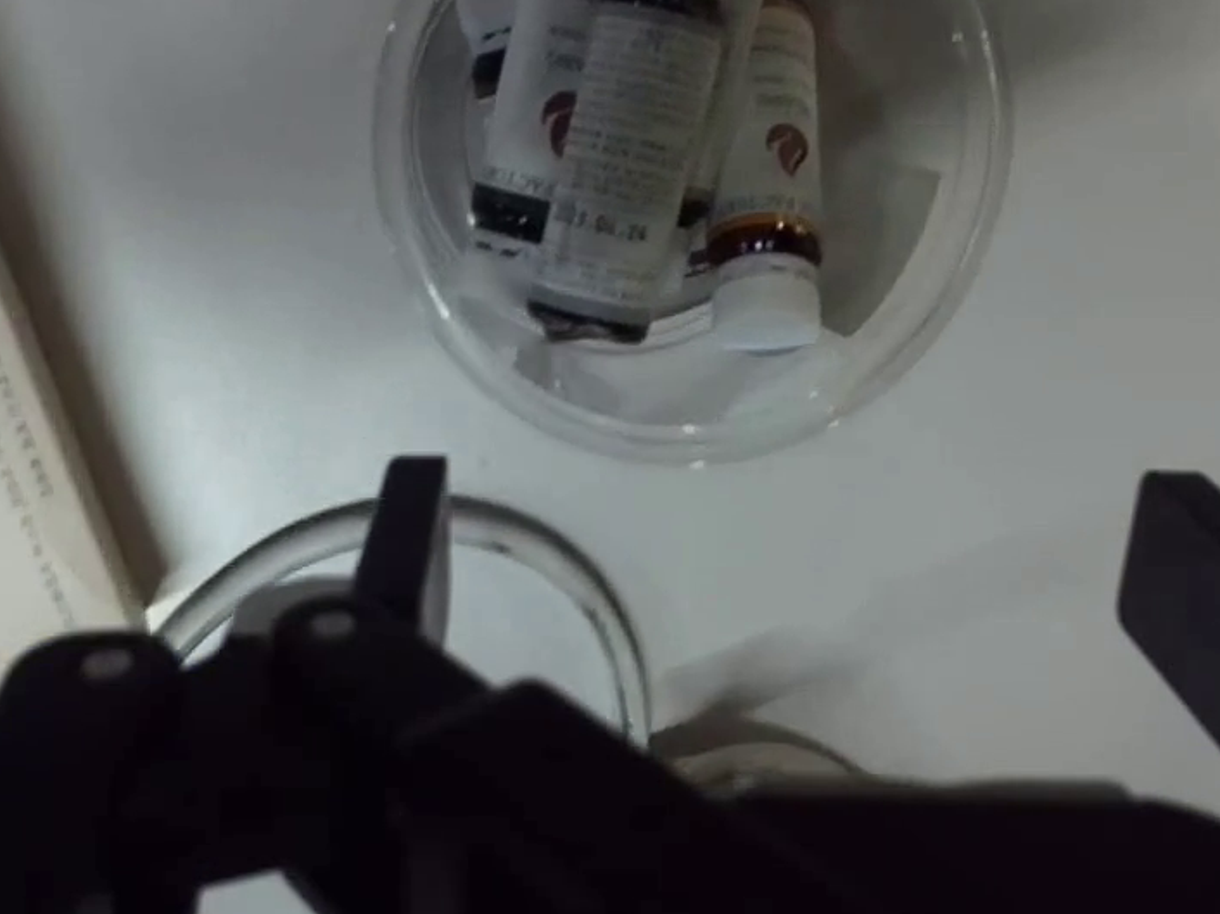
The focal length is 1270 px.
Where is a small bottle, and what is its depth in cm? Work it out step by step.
Pixel: (655, 33)
Edges: (574, 109), (697, 137)
Size in pixels = sqrt((697 - 574)^2 + (137 - 109)^2) = 126 px
Real size: about 2.3 cm
Depth = focal length * real size / size in pixels = 1270 * 2.3 / 126 = 23.2 cm
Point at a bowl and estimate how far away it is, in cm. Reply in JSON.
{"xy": [678, 399], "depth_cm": 27.2}
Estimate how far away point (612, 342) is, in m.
0.262
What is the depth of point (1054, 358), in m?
0.329
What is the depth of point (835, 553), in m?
0.328
